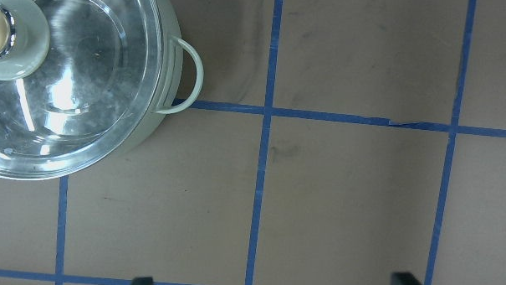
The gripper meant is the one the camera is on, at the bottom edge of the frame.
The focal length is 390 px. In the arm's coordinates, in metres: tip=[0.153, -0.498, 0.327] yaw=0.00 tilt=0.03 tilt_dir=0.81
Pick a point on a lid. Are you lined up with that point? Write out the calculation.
Lid: at (66, 40)
Going straight down, the gripper lands at: (244, 168)
Error right in the image ≈ -0.158 m
Error up in the image ≈ 0.134 m
Image right, in the arm's axes = (cos(yaw), sin(yaw)) = (cos(0.00), sin(0.00)) = (1.000, 0.000)
Image up, in the arm's axes = (-sin(yaw), cos(yaw)) = (0.000, 1.000)
Move = error right · image right + error up · image up = -0.158 · (1.000, 0.000) + 0.134 · (0.000, 1.000) = (-0.158, 0.134) m
Goal = tip + move = (0.153, -0.498) + (-0.158, 0.134) = (-0.005, -0.364) m
Length of the move = √((-0.158)² + 0.134²) = 0.207 m
Lined up (within 0.02 m)? 0.207 ≥ 0.02, so no
